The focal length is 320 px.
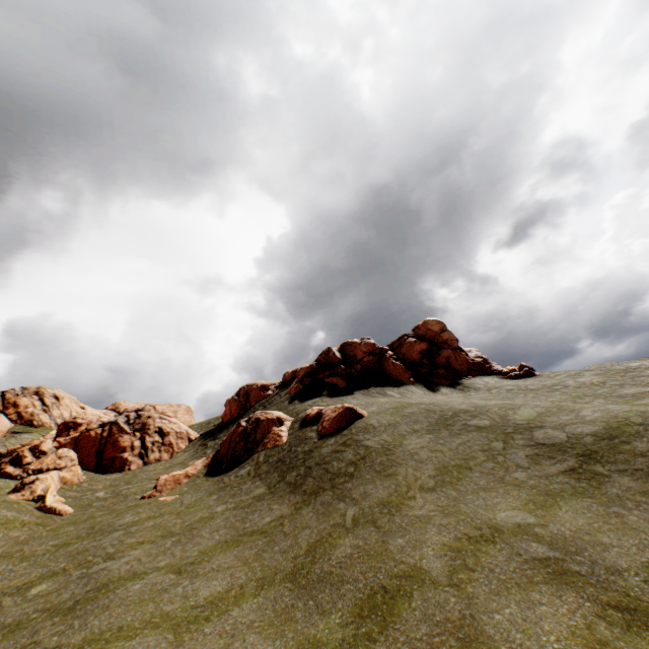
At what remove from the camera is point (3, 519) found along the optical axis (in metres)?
16.9

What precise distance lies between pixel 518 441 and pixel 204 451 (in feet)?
80.4

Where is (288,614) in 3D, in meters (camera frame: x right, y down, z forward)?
(-0.90, 7.22, 8.09)

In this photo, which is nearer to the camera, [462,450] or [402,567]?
[402,567]

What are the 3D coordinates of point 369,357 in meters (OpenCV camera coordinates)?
(4.20, 3.07, 30.22)

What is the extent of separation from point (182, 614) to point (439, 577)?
22.3 ft

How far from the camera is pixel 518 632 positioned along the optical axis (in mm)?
6344

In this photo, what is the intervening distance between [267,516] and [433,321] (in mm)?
29282

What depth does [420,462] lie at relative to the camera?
14.1 m

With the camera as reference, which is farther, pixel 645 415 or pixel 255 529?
pixel 645 415

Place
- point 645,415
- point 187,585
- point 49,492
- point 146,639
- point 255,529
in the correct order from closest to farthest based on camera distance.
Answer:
point 146,639 < point 187,585 < point 255,529 < point 645,415 < point 49,492

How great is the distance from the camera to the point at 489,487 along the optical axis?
1187 cm

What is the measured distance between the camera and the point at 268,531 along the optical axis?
1225cm

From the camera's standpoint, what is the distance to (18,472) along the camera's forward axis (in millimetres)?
22234

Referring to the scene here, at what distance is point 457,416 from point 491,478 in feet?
19.1

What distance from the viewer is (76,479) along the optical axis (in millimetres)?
24250

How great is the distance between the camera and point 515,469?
41.7 ft

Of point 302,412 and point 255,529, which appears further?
point 302,412

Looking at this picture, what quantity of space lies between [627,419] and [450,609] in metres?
12.3

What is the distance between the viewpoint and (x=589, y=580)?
24.2 ft

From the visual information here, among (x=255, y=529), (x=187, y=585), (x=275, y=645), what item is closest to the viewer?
(x=275, y=645)

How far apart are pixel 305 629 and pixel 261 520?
628cm

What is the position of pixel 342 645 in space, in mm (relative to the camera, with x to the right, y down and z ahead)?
(370, 6688, 6762)
